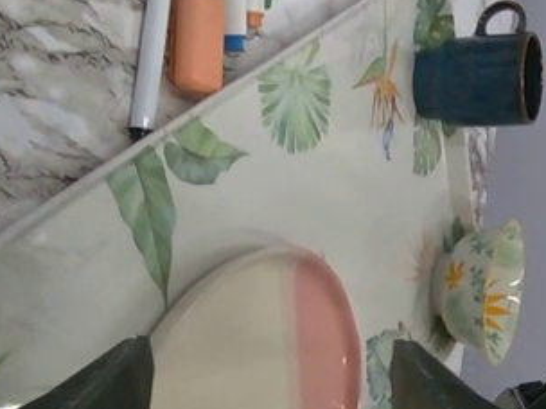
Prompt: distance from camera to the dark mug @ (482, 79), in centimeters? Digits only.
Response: 47.9

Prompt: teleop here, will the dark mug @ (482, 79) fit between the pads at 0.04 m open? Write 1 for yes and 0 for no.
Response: 0

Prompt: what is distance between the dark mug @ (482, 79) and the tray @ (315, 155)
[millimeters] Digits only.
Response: 153

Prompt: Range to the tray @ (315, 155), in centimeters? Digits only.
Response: 40.3

